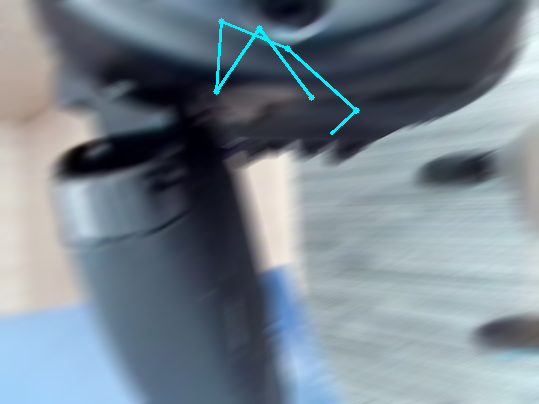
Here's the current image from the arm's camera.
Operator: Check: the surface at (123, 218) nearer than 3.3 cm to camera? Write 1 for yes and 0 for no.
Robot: 0
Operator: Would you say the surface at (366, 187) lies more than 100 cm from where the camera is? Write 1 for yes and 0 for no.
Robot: 0
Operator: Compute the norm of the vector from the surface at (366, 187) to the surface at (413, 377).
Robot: 45.0 cm
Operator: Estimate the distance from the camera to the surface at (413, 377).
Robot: 58.1 cm
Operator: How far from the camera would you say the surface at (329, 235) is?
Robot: 68.9 cm
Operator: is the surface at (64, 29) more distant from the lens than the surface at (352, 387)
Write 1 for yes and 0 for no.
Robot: 0
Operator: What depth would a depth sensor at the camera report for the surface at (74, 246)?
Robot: 5.4 cm
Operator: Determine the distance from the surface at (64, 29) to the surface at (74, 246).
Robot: 4.1 cm
